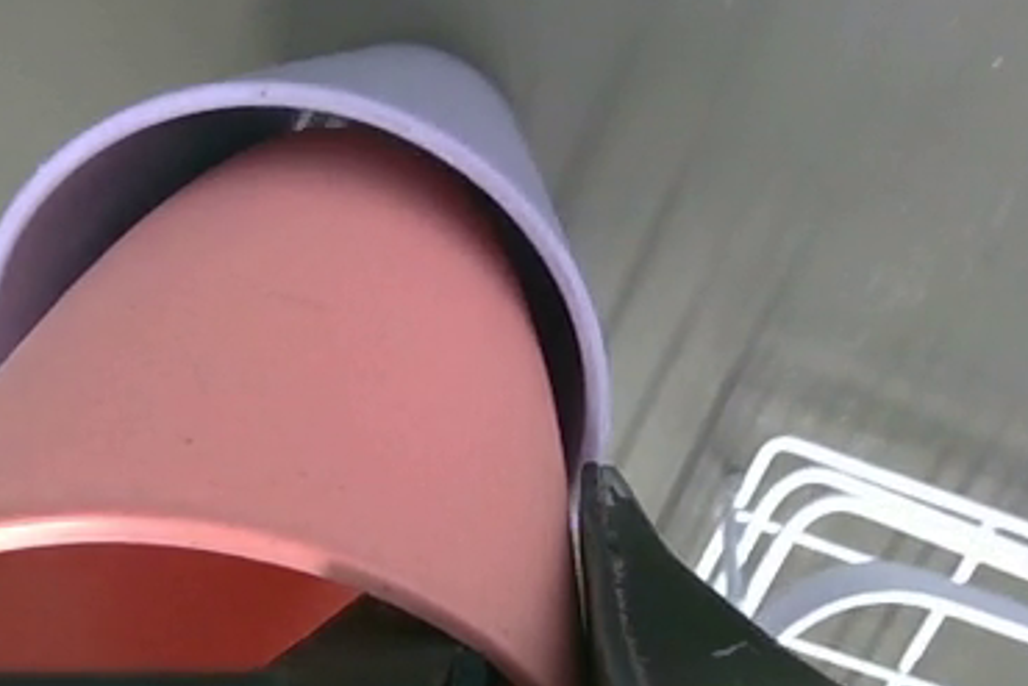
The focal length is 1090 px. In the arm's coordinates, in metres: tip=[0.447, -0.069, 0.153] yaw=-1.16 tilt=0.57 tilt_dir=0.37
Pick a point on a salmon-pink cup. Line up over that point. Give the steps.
Salmon-pink cup: at (248, 431)
Spot straight below the gripper: (546, 491)
Gap right in the picture ~ -0.025 m
Gap up in the picture ~ 0.030 m
Picture right, in the arm's axes = (cos(yaw), sin(yaw)) = (cos(-1.16), sin(-1.16)) = (0.399, -0.917)
Picture up, in the arm's axes = (-sin(yaw), cos(yaw)) = (0.917, 0.399)
Move = gap right * picture right + gap up * picture up = -0.025 * (0.399, -0.917) + 0.030 * (0.917, 0.399) = (0.018, 0.035) m
New position = tip + move = (0.447, -0.069) + (0.018, 0.035) = (0.465, -0.034) m
Length of the move = sqrt(0.018**2 + 0.035**2) = 0.039 m
Lined up to begin with (within 0.02 m)? 0.039 >= 0.02, so no
